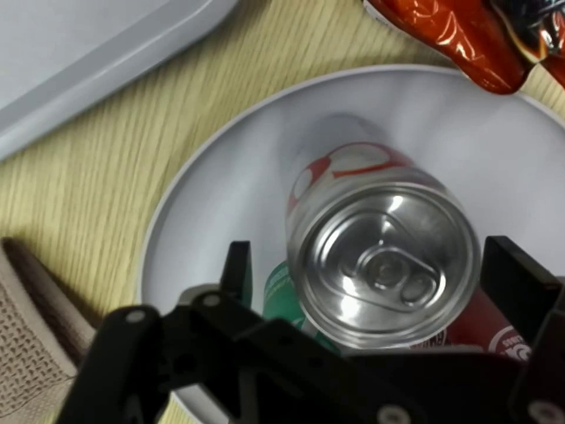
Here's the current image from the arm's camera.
Given 7 centimeters, is the silver cola can near <344, 176> nearer the camera than that? True or false? Answer: false
Given 7 centimeters, is pixel <386, 327> nearer the camera than that? True or false? Answer: false
Given 20 centimeters, is pixel <190, 303> nearer the camera than that? True or false? Answer: true
Given 48 centimeters, is pixel <88, 142> nearer the camera than that? True or false? Answer: true
